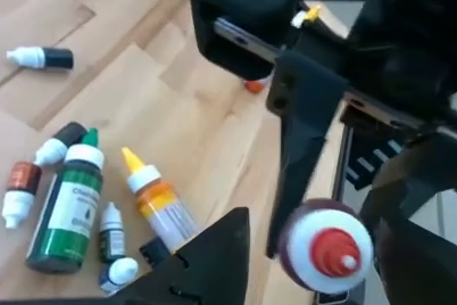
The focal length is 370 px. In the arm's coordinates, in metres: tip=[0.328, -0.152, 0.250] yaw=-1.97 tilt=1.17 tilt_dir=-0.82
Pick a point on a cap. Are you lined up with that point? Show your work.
Cap: at (329, 248)
Going straight down, the gripper lands at: (291, 239)
Offset right in the image ≈ 0.009 m
Offset up in the image ≈ -0.004 m
Image right, in the arm's axes = (cos(yaw), sin(yaw)) = (cos(-1.97), sin(-1.97)) = (-0.389, -0.921)
Image up, in the arm's axes = (-sin(yaw), cos(yaw)) = (0.921, -0.389)
Move = offset right * image right + offset up * image up = 0.009 * (-0.389, -0.921) + (-0.004) * (0.921, -0.389) = (-0.007, -0.007) m
Target = tip + move = (0.328, -0.152) + (-0.007, -0.007) = (0.321, -0.159) m
Distance to move = sqrt((-0.007)^2 + (-0.007)^2) = 0.010 m
Lined up (within 0.02 m)? 0.010 < 0.02, so yes
